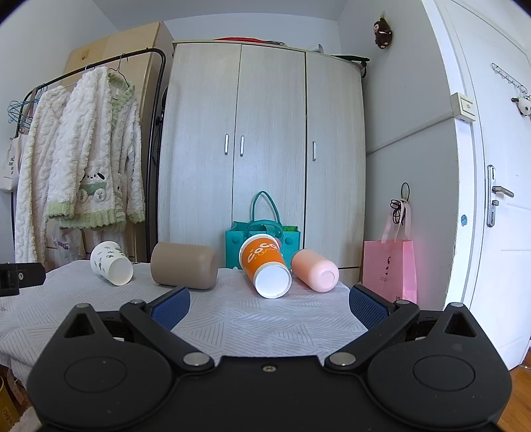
If you swept your gaze across the photo from one side edge to the other, which edge, right or left, should you start from to reach the pink bag at (390,273) as early as possible? -> Right.
Sweeping your eyes across this photo in one direction, from which side, left or right, should you start so that the orange cup at (262,263) is seen before the white leaf-printed cup at (109,261)? -> Right.
If someone at the camera is told to take the rightmost of the two, which do they pick, the white leaf-printed cup at (109,261) or the pink cup at (318,272)? -> The pink cup.
